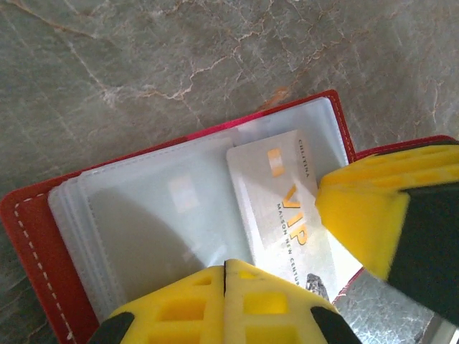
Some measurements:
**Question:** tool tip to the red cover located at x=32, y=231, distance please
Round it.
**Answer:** 2 in.

